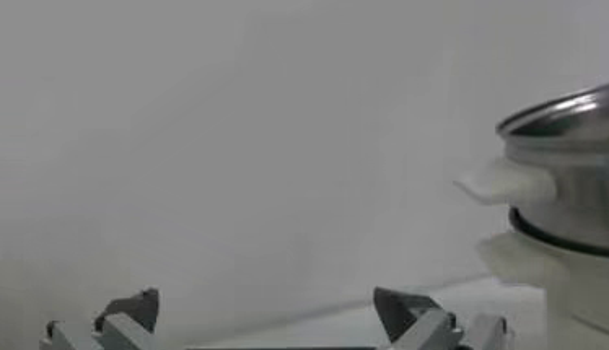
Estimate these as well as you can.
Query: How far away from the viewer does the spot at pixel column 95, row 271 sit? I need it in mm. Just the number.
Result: 695
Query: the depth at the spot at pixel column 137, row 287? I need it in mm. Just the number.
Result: 701
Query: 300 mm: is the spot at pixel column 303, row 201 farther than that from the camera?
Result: yep
